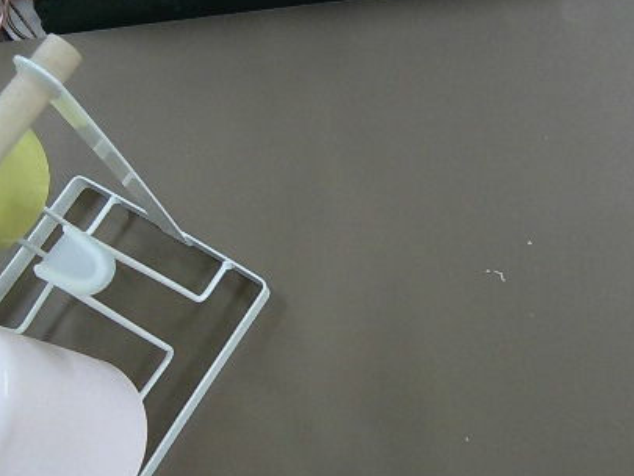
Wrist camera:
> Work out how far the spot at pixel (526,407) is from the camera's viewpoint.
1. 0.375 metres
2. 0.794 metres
1
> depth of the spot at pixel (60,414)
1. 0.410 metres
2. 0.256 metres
2
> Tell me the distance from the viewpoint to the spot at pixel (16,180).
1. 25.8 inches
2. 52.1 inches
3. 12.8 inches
3
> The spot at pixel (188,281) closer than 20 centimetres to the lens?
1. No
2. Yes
1
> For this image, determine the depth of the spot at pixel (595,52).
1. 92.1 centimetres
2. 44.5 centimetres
2
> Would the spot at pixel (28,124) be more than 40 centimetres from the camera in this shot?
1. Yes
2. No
2
